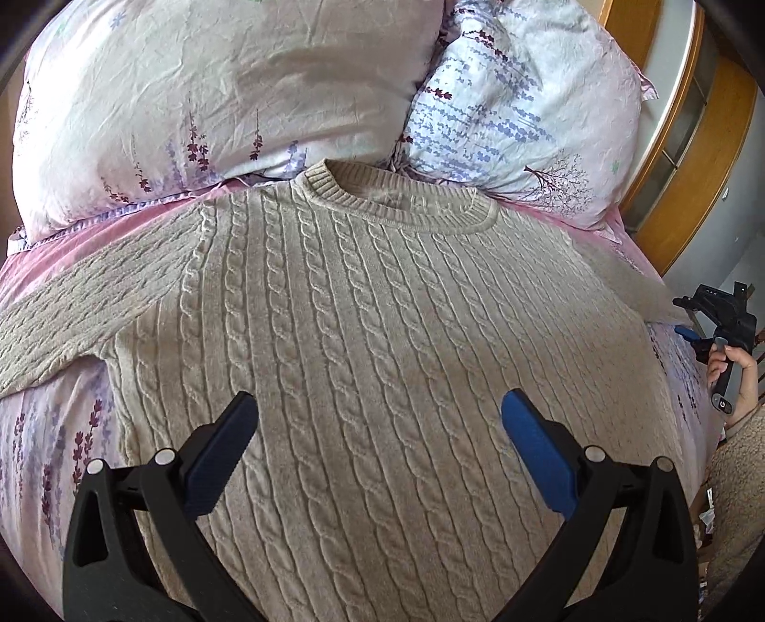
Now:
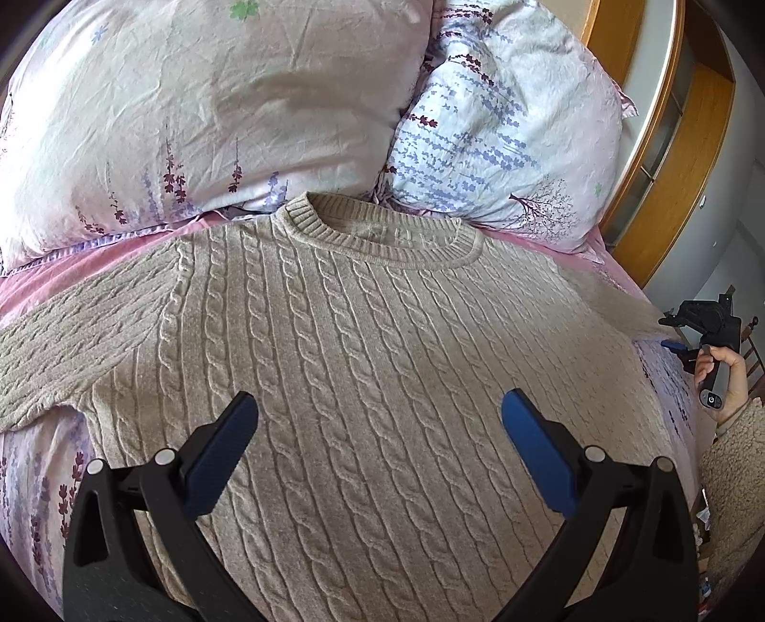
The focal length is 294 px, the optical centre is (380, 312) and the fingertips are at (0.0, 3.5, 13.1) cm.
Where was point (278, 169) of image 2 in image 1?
[297, 137]
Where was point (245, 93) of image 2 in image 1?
[264, 67]
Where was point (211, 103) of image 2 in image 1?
[232, 77]
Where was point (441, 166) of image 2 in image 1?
[456, 137]
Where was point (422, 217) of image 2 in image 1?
[438, 186]
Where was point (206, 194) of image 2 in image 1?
[228, 162]
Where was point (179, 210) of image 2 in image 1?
[201, 177]
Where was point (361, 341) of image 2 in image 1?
[372, 295]
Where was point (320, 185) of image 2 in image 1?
[338, 153]
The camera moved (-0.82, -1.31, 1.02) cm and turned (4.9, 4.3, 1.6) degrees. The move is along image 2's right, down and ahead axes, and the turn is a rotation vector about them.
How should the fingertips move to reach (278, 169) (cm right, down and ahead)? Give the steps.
In image 1: (297, 137)
Lens distortion: too large to triangulate
Estimated depth: about 22.1 cm
Right of the camera: about -8.8 cm
Down from the camera: about -12.4 cm
Offset = (right, down, depth) - fingertips = (-8.8, -12.4, 22.1) - (0.0, 3.5, 13.1) = (-8.8, -15.9, 9.0) cm
Between the fingers? no
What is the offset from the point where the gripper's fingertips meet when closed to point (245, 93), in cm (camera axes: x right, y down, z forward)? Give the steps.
In image 1: (264, 67)
Lens distortion: too large to triangulate
Estimated depth: about 15.8 cm
Right of the camera: about -10.2 cm
Down from the camera: about -16.6 cm
Offset = (right, down, depth) - fingertips = (-10.2, -16.6, 15.8) - (0.0, 3.5, 13.1) = (-10.2, -20.1, 2.7) cm
Between the fingers? no
